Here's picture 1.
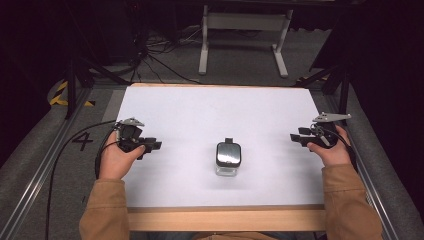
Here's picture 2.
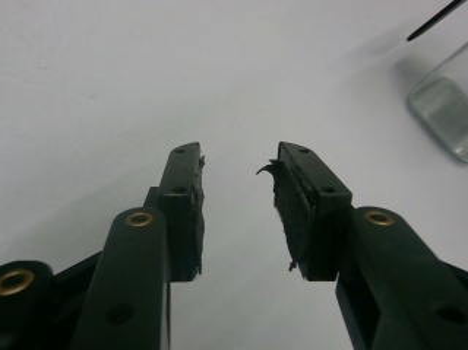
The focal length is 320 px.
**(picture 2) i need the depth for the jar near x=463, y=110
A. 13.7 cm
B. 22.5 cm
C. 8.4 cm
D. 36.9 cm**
B. 22.5 cm

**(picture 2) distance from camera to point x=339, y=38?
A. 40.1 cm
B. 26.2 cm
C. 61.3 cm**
B. 26.2 cm

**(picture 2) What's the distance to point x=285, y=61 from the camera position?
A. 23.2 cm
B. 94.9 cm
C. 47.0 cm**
A. 23.2 cm

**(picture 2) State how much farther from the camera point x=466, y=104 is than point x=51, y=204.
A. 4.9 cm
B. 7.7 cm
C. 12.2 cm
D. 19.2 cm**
B. 7.7 cm

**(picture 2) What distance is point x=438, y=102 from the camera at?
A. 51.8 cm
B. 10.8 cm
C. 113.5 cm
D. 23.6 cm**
D. 23.6 cm

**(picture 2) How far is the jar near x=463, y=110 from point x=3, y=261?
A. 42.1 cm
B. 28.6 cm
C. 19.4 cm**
B. 28.6 cm

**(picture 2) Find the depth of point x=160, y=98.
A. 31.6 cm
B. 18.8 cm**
B. 18.8 cm

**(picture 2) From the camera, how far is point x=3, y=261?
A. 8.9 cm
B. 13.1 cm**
B. 13.1 cm

